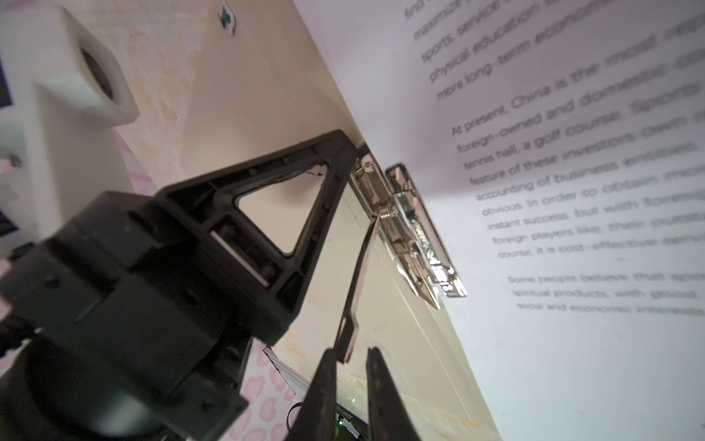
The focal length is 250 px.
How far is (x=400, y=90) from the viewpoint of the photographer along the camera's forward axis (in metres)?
0.096

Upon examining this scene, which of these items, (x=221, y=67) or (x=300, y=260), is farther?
(x=221, y=67)

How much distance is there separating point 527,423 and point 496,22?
20.3 cm

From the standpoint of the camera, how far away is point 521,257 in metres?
0.102

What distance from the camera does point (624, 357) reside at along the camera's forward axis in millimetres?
97

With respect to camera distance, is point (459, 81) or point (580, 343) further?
point (580, 343)

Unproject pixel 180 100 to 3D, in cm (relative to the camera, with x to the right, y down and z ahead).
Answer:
(-15.3, -10.2, 22.2)

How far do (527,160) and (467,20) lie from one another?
0.046 meters

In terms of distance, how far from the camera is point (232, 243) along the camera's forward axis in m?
0.094

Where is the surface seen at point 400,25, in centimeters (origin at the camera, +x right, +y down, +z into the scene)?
(1.7, -6.4, 8.6)

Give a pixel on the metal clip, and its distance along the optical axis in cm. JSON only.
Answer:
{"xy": [410, 225], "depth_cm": 12.8}

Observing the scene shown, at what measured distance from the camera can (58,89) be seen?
0.278 ft

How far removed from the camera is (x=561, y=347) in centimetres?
11.2

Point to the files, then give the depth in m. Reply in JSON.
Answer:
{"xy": [571, 192], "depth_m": 0.081}

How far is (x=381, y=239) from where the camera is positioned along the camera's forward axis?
0.147m

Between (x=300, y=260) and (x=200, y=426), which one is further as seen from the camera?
(x=300, y=260)

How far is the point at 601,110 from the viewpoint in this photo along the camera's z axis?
6.7cm

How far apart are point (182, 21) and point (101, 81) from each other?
0.088 meters

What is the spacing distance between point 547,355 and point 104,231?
17.6cm
